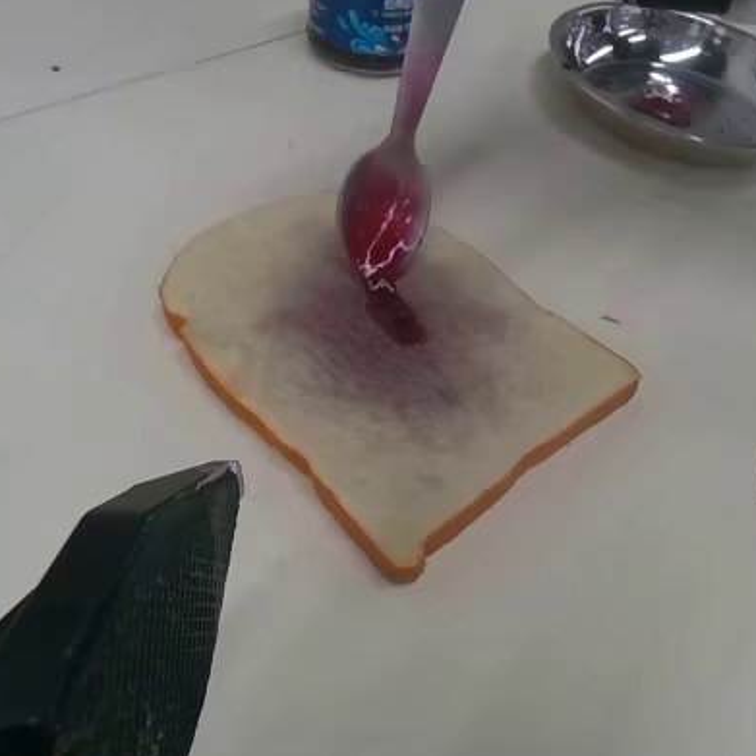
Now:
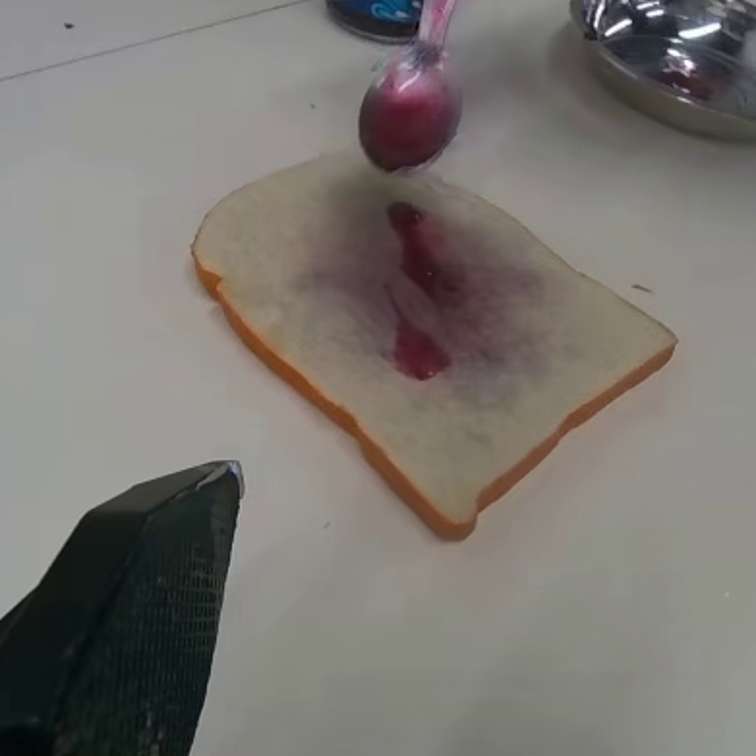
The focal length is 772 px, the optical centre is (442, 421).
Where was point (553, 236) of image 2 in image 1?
[523, 270]
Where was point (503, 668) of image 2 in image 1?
[445, 713]
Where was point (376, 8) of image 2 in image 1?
[355, 43]
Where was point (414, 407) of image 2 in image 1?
[369, 449]
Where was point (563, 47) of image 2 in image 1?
[542, 76]
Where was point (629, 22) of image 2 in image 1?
[611, 48]
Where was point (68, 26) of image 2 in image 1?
[55, 69]
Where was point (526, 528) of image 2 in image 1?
[478, 570]
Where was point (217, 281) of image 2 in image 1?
[182, 323]
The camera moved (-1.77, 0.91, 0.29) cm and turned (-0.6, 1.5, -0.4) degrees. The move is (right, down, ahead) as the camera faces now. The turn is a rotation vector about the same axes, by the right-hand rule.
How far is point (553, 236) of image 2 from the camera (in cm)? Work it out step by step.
Match in image 1: (523, 270)
Lens distortion: small
With the camera's turn undone = (523, 270) rotated by (0.6, -1.5, 0.4) degrees = (504, 262)
Shift in x = 504 - 553 = -49 px
Pixels from centre = 504 - 442 = 62 px
Depth = (focal length * move right - pixels from centre * move ahead) / shift = (772 * (-1.77) - 62 * 0.29) / (-49) = (-1366.44 - 17.98) / (-49) = -1384.42 / (-49) = 28.3 cm
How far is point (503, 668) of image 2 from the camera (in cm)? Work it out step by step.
Match in image 1: (445, 713)
Lens distortion: small
With the camera's turn undone = (445, 713) rotated by (0.6, -1.5, 0.4) degrees = (423, 704)
Shift in x = 423 - 503 = -80 px
Pixels from centre = 423 - 442 = -19 px
Depth = (focal length * move right - pixels from centre * move ahead) / shift = (772 * (-1.77) - (-19) * 0.29) / (-80) = (-1366.44 - (-5.51)) / (-80) = -1360.93 / (-80) = 17.0 cm
